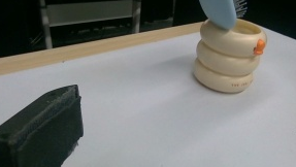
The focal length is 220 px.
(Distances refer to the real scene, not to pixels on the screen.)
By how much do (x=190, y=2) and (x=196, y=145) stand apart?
5.074ft

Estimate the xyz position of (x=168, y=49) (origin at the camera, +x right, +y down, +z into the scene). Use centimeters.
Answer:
(4.5, -7.4, 47.4)

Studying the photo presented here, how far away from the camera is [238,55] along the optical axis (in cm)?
30.8

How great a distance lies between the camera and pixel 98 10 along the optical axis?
173.2 cm

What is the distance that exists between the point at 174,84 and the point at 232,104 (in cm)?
9.5

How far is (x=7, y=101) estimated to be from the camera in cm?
29.6

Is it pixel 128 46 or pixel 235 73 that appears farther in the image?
pixel 128 46

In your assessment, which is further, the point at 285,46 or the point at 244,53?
the point at 285,46

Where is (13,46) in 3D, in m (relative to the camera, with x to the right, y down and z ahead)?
(-0.766, -0.216, 1.353)

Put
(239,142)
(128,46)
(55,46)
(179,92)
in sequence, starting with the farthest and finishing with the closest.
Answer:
(55,46) → (128,46) → (179,92) → (239,142)

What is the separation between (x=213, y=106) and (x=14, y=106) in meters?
0.26

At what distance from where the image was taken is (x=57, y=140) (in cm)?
7.7

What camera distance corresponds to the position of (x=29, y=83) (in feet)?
1.09

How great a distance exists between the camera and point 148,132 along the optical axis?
0.27 metres

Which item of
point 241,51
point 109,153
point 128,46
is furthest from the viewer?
point 128,46

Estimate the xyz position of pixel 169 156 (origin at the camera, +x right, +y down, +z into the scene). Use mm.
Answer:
(24, 78, 242)

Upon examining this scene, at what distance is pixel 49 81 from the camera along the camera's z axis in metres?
0.34

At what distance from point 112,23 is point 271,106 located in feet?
6.84

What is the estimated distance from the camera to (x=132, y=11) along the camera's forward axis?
1.90m

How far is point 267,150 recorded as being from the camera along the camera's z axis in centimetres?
25.9

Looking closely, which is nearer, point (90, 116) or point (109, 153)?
point (109, 153)

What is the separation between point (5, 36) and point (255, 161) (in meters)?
1.44

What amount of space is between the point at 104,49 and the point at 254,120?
32.9 cm
